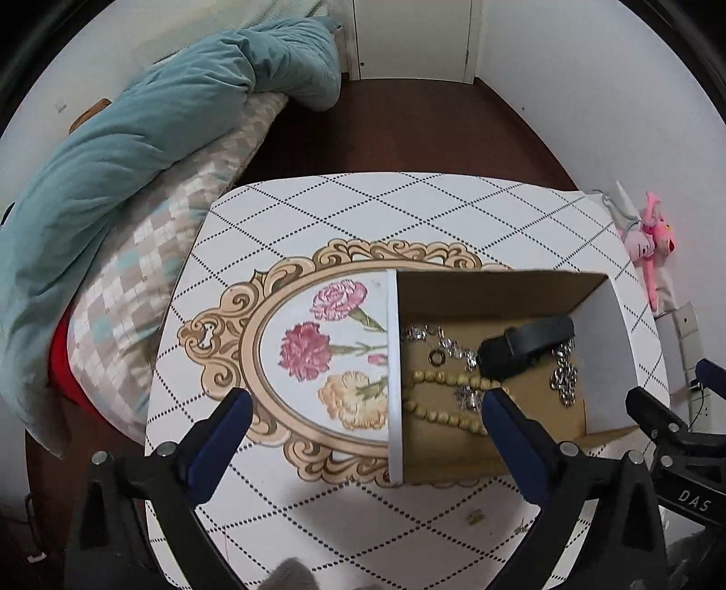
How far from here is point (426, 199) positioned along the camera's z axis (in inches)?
11.30

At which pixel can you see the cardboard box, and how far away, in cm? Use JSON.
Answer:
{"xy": [499, 291], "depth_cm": 17.8}

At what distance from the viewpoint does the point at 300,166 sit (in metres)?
1.03

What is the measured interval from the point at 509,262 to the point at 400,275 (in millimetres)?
147

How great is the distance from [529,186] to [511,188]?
3.5cm

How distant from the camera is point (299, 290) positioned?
0.800 feet

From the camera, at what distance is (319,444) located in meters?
0.19

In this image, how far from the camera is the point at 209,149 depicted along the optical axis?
363mm

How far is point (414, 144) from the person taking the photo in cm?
106.9

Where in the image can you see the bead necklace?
(447, 400)

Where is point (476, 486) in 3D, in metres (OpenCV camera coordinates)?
(0.082, 0.131, 0.163)

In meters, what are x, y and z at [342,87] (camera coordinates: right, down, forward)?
(-0.157, -1.524, 1.474)

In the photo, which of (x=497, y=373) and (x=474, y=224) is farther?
(x=474, y=224)

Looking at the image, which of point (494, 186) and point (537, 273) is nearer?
point (537, 273)

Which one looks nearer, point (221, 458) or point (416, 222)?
point (221, 458)

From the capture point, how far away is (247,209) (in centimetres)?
29.9

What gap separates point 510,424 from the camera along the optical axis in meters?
0.08

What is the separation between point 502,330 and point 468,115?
1.56 m

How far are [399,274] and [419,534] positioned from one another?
18.5cm
